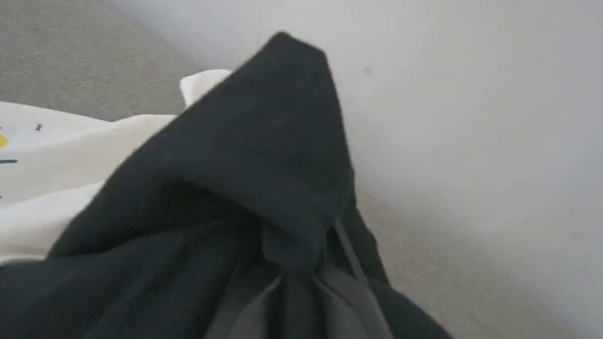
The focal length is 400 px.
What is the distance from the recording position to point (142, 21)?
0.520m

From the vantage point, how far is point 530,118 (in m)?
0.344

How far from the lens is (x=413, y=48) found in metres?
0.361

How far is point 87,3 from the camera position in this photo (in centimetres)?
38.9

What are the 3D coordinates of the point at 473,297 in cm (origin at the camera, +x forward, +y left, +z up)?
(34.0, -14.3, -10.8)

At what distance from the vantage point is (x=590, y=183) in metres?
0.352

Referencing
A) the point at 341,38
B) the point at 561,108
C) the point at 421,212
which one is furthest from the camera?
the point at 421,212

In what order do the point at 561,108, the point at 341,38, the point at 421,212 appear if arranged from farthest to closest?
the point at 421,212
the point at 341,38
the point at 561,108

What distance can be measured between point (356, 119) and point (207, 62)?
8.07 inches

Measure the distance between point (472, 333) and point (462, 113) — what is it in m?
0.189

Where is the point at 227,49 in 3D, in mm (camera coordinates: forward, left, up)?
(474, 89, 142)

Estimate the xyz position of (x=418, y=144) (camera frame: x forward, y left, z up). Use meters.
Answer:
(0.418, -0.120, 0.026)

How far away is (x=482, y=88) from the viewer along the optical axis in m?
0.350

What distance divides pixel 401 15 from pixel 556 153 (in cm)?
18.1

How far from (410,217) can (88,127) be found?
0.358 m

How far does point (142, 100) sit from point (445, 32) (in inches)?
10.25

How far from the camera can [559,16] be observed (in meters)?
0.290

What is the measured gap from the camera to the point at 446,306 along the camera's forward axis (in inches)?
12.62

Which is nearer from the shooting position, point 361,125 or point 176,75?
point 176,75

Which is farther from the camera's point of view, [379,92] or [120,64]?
[379,92]

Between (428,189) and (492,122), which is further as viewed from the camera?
(428,189)

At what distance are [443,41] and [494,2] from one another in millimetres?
49

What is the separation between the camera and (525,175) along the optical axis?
14.88 inches
